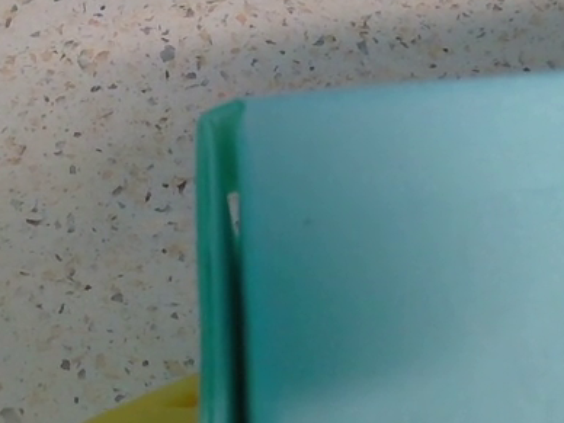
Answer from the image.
Looking through the camera, point (192, 60) is about 156 mm away.
The depth of point (451, 0) minus the depth of point (361, 336) comes out to 122 mm.
The range from the camera to point (103, 66) is 155 mm.
